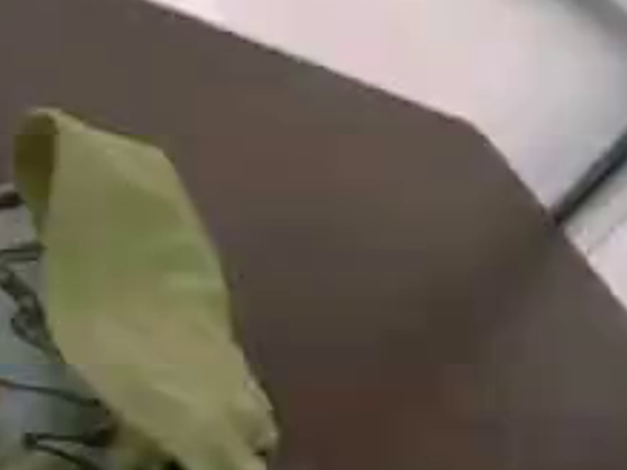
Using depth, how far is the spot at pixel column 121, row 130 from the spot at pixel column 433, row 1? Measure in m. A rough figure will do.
Around 0.61 m, point to point.
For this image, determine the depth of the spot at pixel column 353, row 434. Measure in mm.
Estimated at 422 mm.
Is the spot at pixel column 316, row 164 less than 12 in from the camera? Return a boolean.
false
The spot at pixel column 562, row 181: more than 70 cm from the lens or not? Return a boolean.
true
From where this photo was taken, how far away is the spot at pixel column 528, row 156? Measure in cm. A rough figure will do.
126 cm.
